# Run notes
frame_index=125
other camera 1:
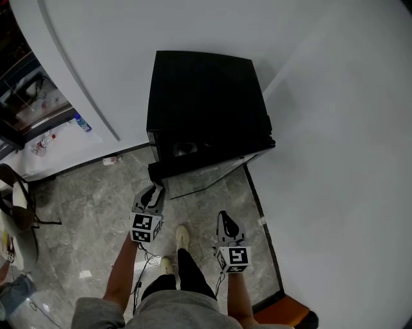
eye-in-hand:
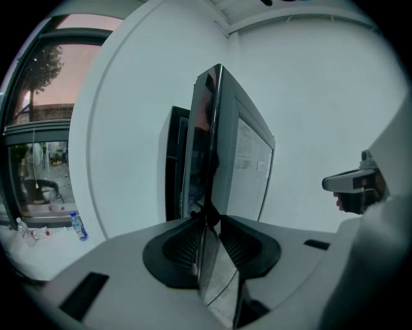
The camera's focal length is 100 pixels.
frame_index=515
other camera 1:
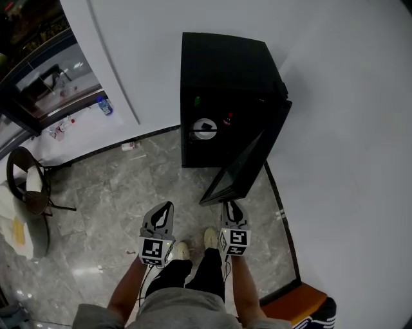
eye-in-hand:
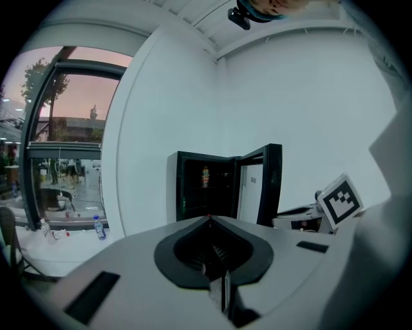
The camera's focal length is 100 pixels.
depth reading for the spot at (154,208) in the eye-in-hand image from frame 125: 50 cm.
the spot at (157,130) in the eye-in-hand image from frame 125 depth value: 46 cm.
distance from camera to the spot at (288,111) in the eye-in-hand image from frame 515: 64 cm.
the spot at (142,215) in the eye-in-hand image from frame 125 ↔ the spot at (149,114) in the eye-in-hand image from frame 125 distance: 55 cm.
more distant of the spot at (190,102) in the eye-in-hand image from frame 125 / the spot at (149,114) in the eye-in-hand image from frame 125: The spot at (190,102) in the eye-in-hand image from frame 125.
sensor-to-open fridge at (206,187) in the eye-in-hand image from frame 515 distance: 66 cm.
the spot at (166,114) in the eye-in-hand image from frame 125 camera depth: 47 cm.
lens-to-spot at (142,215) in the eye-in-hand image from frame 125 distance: 45 cm.
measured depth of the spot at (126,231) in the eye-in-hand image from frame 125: 39 cm.
